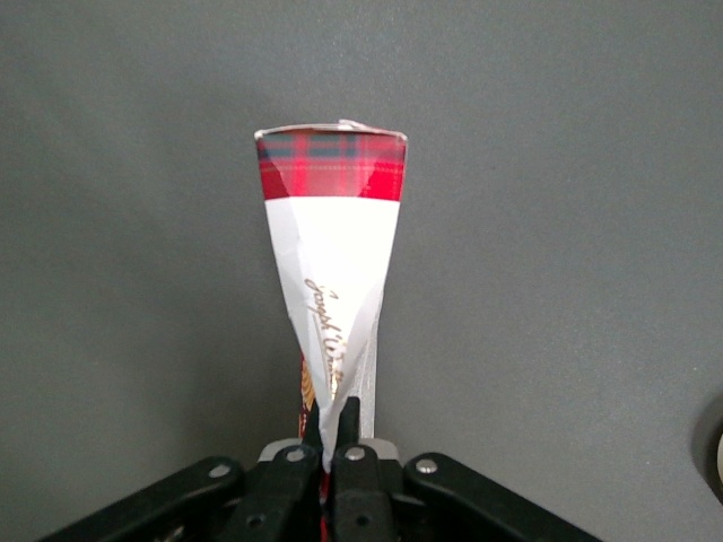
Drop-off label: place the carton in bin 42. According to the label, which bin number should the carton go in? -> Bin 42
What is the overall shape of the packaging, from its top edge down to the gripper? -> Tapered, wider at the top
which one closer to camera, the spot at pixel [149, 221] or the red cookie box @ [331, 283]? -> the red cookie box @ [331, 283]
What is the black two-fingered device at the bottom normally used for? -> Grasping and holding objects
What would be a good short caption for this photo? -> Gripper pinching a crumpled tartan-topped carton
